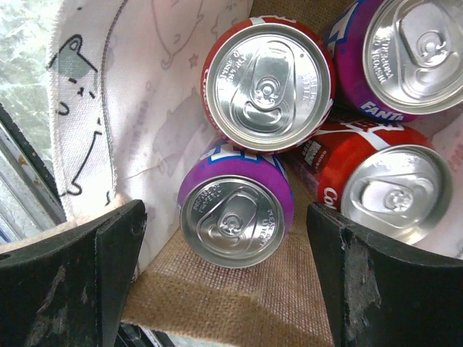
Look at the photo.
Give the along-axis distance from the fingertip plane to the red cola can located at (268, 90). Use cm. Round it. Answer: 2 cm or so.
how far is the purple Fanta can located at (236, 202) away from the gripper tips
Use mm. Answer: Around 9 mm to the purple Fanta can located at (236, 202).
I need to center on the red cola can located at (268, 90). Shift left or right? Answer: It's right for the red cola can located at (268, 90).
